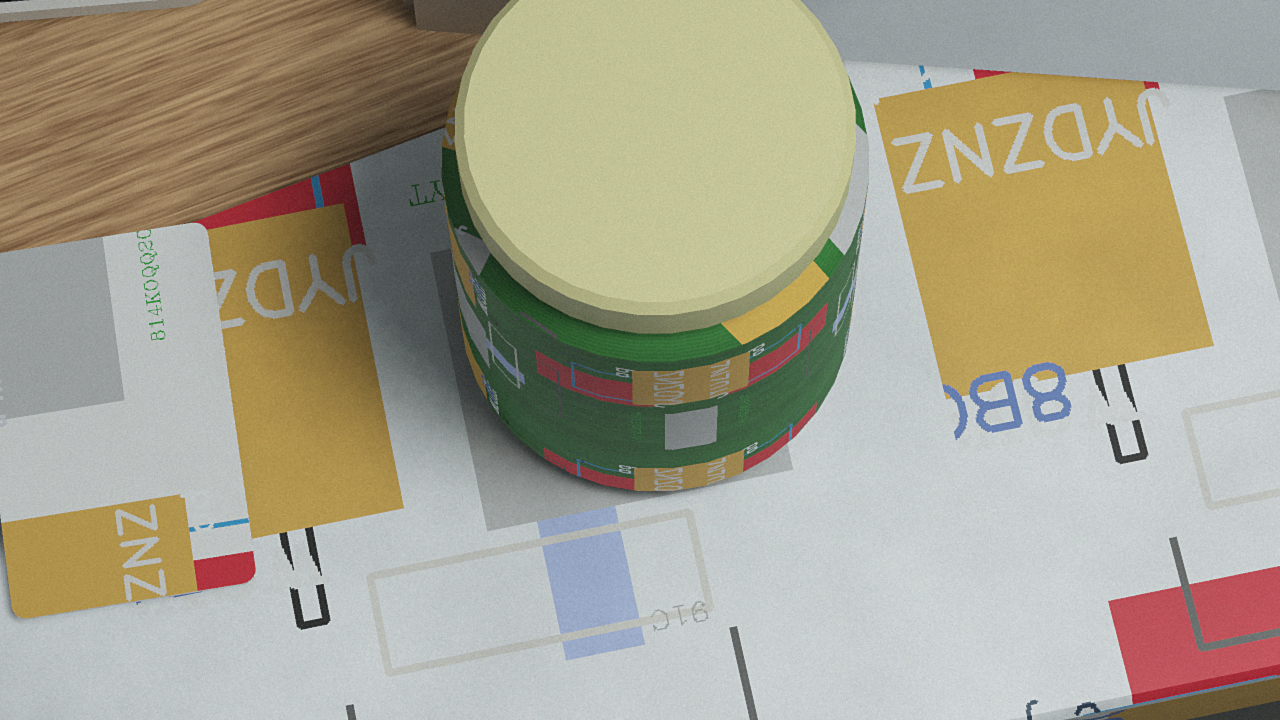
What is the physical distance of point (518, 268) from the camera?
0.846 m

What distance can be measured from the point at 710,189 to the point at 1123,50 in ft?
0.498

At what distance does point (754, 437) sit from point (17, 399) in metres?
0.166

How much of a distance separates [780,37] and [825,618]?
5.71 inches

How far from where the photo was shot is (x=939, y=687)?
930 millimetres

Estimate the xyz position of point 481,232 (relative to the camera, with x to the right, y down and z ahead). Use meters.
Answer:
(-0.032, -0.026, 0.854)

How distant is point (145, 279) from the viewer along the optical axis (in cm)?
96.0

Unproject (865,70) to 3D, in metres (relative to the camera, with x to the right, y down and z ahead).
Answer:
(0.052, -0.066, 0.978)

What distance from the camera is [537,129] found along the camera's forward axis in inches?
33.51

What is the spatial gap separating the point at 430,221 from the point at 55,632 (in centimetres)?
12.6

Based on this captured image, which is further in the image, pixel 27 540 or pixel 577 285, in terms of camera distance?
pixel 27 540

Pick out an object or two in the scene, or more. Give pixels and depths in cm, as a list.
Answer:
- card (117,425): 94.9 cm

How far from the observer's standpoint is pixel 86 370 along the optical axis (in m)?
0.953

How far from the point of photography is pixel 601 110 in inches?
33.56

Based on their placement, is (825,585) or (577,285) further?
(825,585)

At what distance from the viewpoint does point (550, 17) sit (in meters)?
0.859

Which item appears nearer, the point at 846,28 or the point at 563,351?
the point at 563,351

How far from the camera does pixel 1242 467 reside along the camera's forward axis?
947mm
